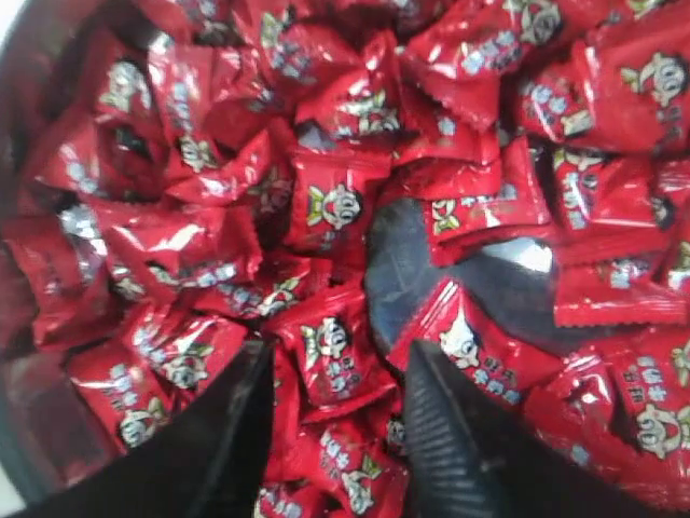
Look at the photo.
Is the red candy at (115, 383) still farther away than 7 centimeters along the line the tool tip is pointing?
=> No
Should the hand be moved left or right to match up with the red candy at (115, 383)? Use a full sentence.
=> In the photo, the red candy at (115, 383) is found to the left of the gripper.
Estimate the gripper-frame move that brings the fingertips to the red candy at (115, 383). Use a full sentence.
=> The fingertips will meet the red candy at (115, 383) after a gripper-frame move of 6.8 centimeters left, 2.6 centimeters down and 3.5 centimeters forward.
